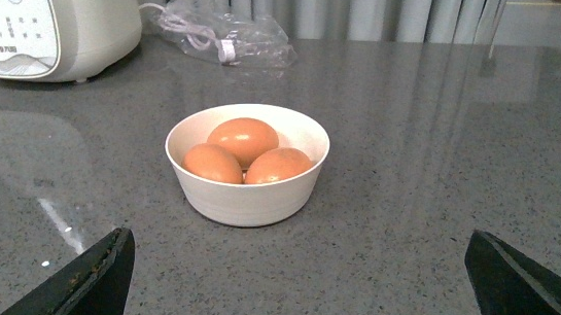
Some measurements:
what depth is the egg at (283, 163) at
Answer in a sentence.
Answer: The egg at (283, 163) sits 27.9cm from the camera.
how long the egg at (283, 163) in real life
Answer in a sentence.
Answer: Measured end to end, the egg at (283, 163) is approximately 4.4cm.
